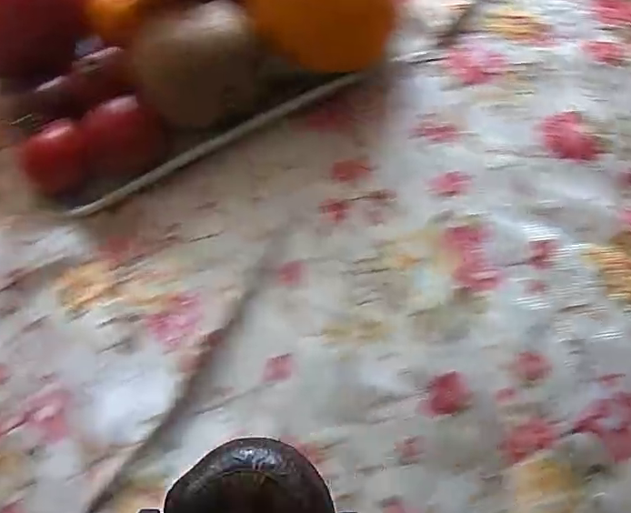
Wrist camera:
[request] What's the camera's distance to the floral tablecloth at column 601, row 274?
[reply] 22.6 centimetres
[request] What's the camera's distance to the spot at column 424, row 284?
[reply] 23.7 centimetres
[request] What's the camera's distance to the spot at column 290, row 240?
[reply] 25.9 centimetres
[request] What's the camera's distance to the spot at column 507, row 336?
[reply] 22.2 centimetres
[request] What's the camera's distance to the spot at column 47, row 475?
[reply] 23.1 centimetres
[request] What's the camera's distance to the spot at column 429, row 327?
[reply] 22.9 centimetres
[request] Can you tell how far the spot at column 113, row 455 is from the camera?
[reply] 22.3 centimetres
